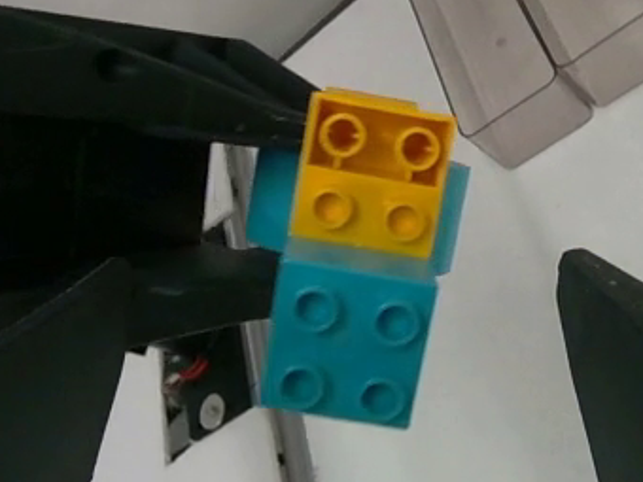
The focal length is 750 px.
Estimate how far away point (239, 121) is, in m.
0.18
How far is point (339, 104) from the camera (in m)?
0.16
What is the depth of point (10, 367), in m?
0.10
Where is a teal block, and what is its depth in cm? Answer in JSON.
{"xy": [352, 312], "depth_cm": 14.8}
